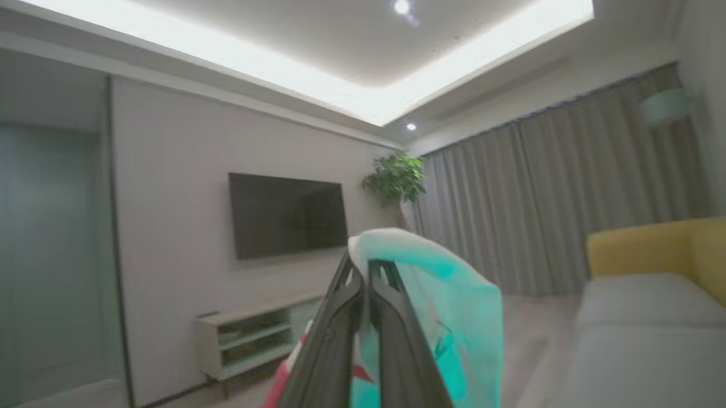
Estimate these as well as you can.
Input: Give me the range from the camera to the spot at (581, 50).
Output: 252.3 centimetres from the camera.
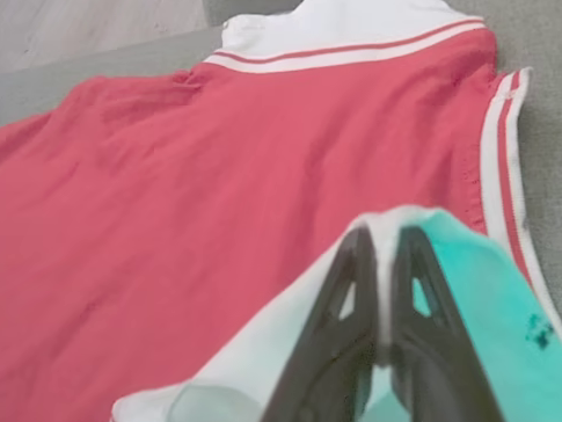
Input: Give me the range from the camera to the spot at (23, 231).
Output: 32.3 centimetres from the camera.
